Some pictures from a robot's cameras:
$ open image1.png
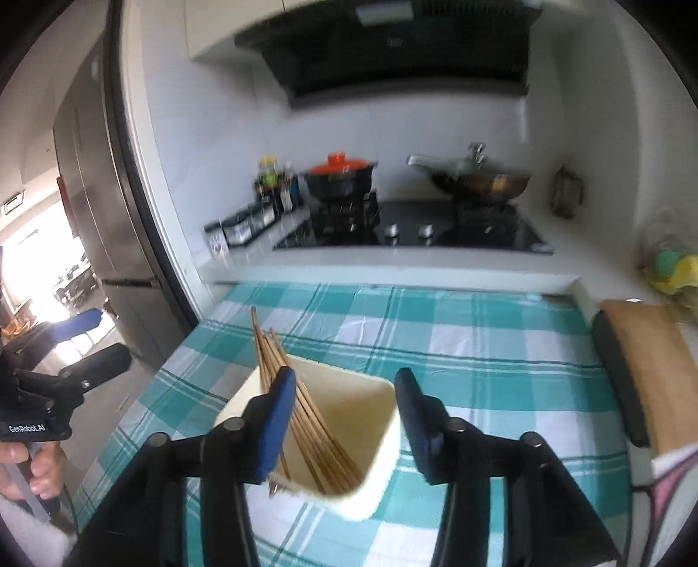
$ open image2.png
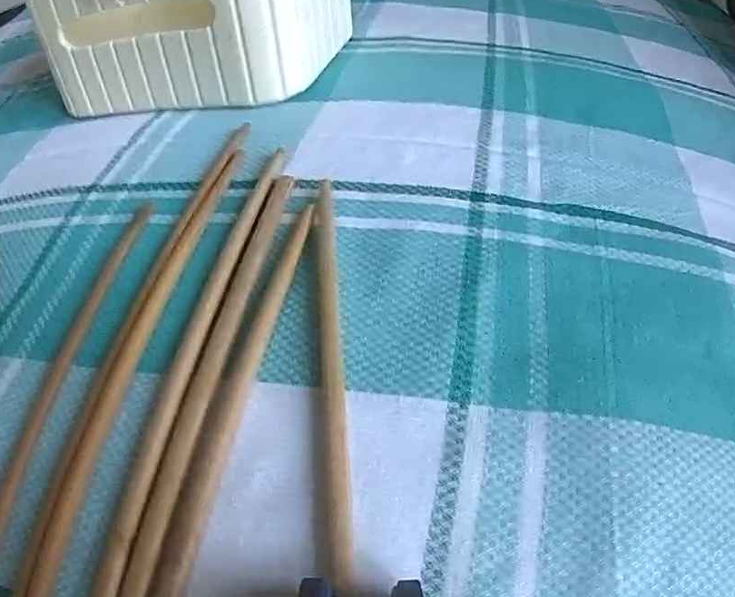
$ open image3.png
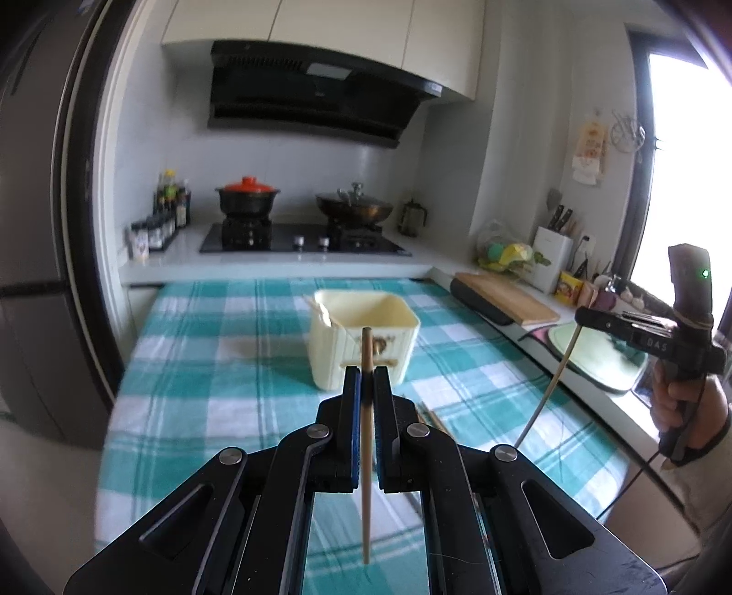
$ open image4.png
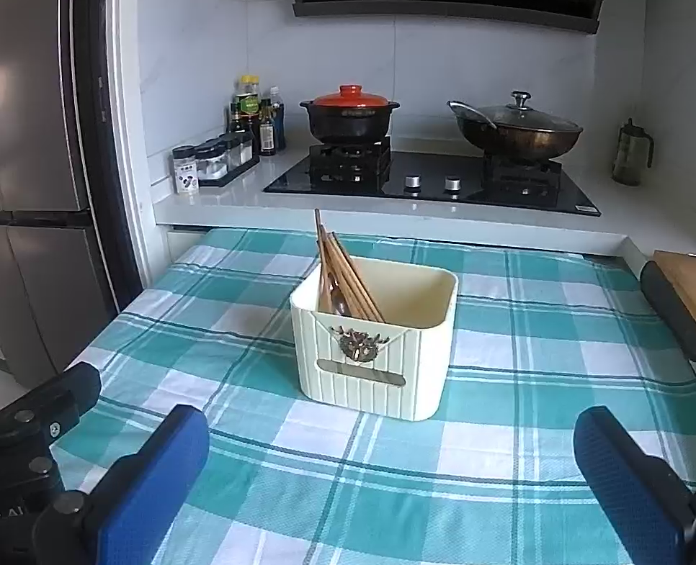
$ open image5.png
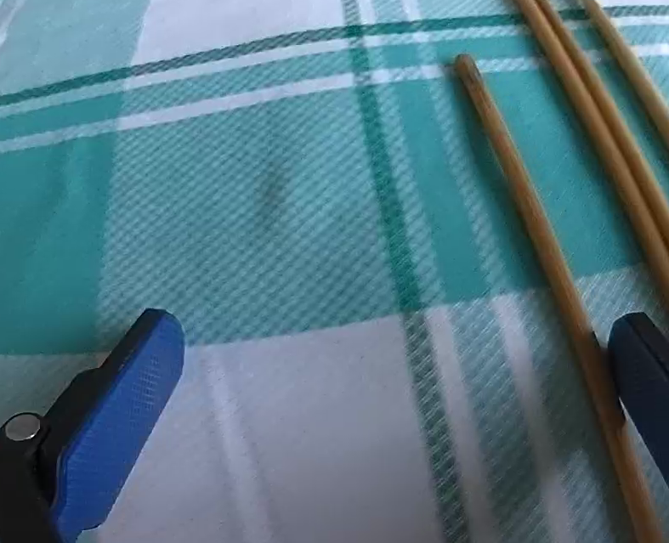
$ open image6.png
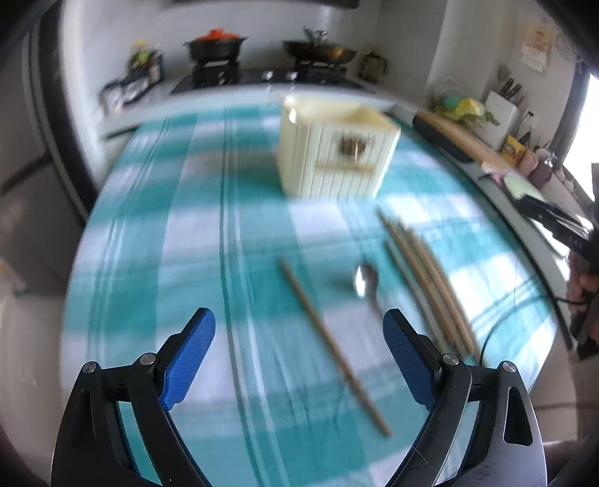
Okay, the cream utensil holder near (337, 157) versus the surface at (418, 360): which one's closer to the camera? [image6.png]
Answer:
the surface at (418, 360)
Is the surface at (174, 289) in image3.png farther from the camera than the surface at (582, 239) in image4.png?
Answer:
nope
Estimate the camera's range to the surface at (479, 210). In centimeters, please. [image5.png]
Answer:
12.9 cm
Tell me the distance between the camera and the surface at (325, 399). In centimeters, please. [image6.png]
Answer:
17.9 cm
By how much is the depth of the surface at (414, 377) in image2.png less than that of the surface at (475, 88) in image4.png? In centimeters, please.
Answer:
104.0 cm
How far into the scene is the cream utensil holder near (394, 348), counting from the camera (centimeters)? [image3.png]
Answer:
43.4 cm
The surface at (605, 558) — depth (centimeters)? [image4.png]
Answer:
28.3 cm
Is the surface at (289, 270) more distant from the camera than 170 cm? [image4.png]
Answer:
nope
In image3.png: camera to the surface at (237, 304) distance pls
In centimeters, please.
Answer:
64.0 cm
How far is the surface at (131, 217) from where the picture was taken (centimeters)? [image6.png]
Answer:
28.5 cm
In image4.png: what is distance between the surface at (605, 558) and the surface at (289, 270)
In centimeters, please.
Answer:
64.0 cm
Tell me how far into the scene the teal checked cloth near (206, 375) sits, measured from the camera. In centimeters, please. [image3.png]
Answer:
41.2 cm
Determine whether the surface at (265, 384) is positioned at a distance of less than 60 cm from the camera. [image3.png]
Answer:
yep
